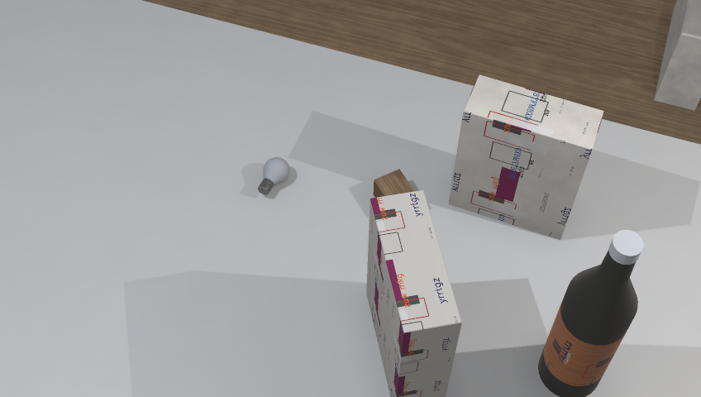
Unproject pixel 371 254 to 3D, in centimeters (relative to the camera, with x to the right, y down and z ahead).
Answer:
(2.5, 6.5, 113.6)

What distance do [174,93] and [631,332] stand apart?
0.73m

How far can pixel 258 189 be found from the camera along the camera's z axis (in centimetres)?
132.3

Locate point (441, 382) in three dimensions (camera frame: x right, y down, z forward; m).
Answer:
(0.104, 0.210, 1.107)

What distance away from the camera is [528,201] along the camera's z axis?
1.26 meters

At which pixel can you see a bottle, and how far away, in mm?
(592,321), 1018 mm

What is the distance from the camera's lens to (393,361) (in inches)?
43.16

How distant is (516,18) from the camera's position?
9.079 feet

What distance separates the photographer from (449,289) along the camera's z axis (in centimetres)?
100.7

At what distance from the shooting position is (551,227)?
128.5 centimetres

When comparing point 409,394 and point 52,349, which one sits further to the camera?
point 52,349

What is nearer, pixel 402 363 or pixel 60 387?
pixel 402 363

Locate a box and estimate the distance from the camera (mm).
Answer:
(522, 155), 1190 mm

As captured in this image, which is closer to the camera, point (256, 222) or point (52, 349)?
point (52, 349)

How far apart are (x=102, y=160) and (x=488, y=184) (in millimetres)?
543

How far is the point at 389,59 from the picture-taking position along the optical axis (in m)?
2.68

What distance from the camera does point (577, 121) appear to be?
1.16 meters

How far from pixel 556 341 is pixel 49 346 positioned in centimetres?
62.0

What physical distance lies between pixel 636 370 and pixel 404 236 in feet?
1.22
